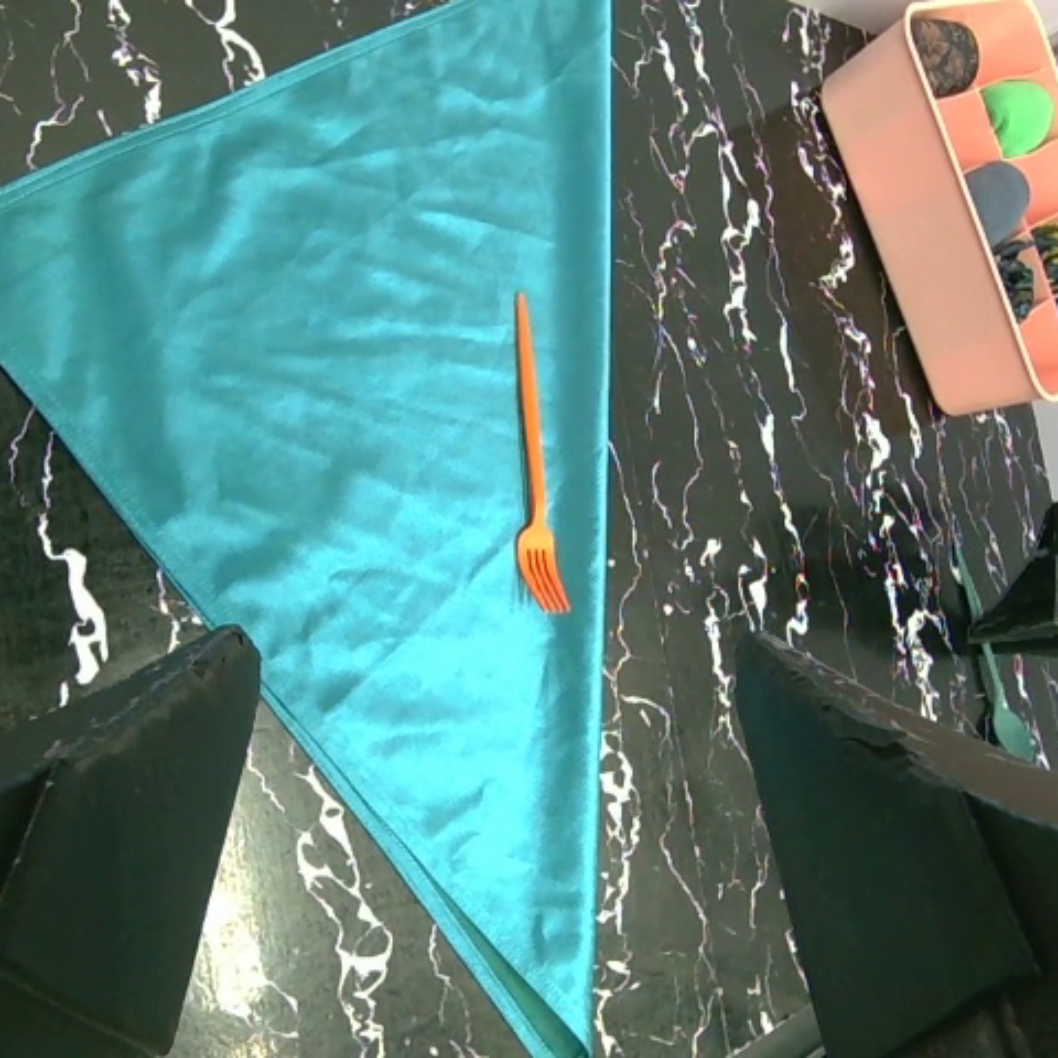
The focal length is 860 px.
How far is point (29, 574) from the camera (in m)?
0.33
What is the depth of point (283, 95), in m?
0.41
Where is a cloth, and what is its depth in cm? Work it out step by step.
Location: (1021, 109)
Opposite edges: (1012, 82), (1034, 149)
Span in pixels = sqrt((1034 - 1012)^2 + (149 - 82)^2) = 71 px
Real span: about 5.7 cm
Distance = focal length * real span / span in pixels = 860 * 5.7 / 71 = 69.0 cm
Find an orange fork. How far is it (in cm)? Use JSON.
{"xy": [536, 541], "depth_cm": 45.6}
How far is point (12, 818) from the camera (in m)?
0.07
